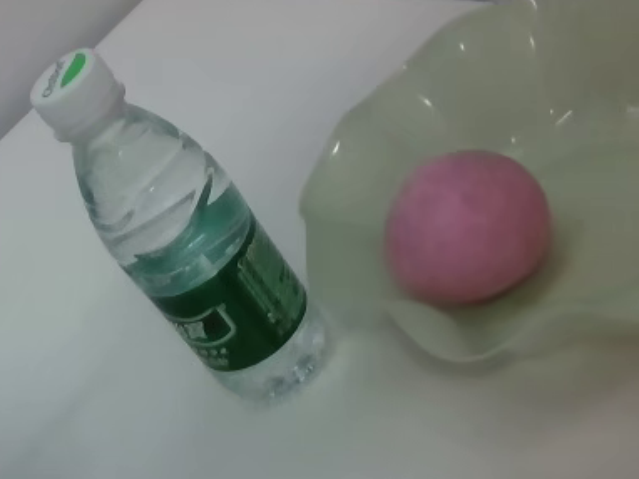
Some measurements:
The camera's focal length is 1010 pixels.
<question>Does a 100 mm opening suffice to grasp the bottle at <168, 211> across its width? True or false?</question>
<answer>true</answer>
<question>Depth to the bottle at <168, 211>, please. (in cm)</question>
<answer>roughly 39.9 cm</answer>
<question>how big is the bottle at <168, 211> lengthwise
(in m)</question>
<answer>roughly 0.177 m</answer>
